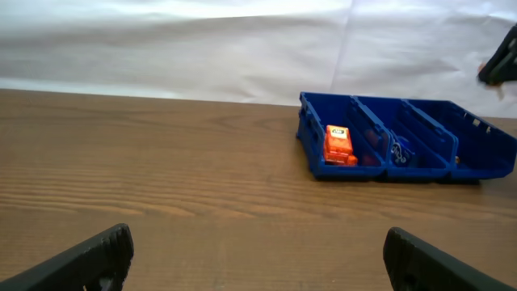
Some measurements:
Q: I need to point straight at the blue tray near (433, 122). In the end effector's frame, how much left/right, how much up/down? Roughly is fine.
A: Go 264 millimetres to the right and 76 millimetres down.
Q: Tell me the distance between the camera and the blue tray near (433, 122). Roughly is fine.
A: Estimated at 410 millimetres.
